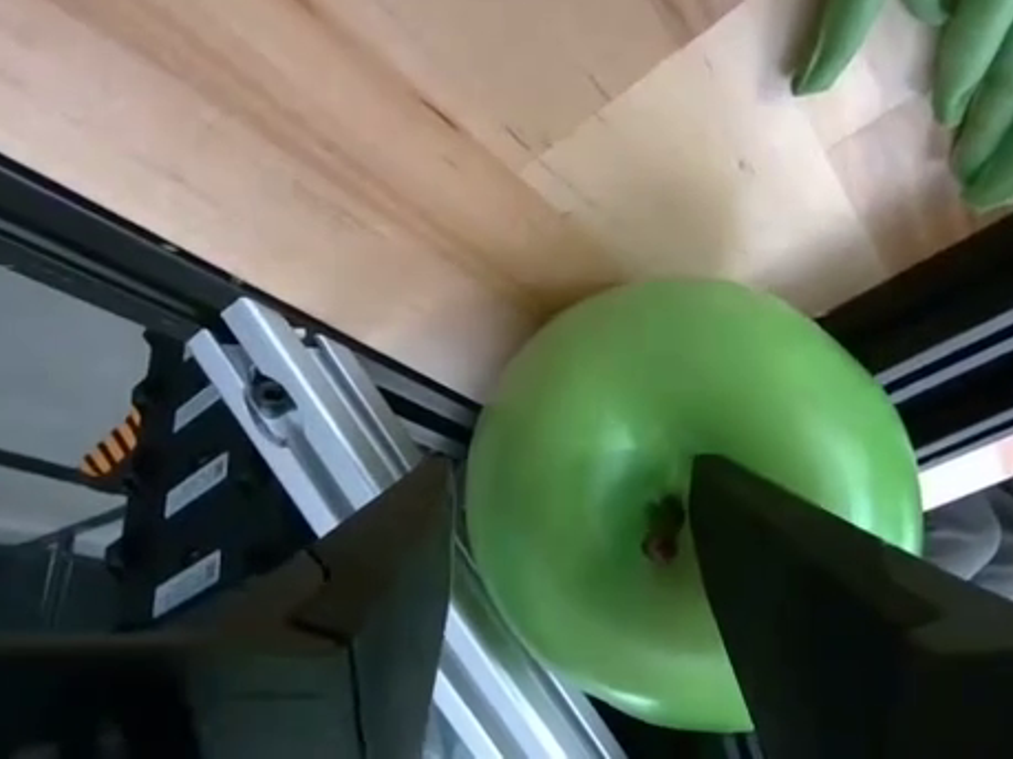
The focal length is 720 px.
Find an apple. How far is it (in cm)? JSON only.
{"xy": [676, 371], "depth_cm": 11.2}
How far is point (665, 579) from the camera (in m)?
0.110
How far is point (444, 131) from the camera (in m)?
0.115
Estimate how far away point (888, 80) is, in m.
0.122
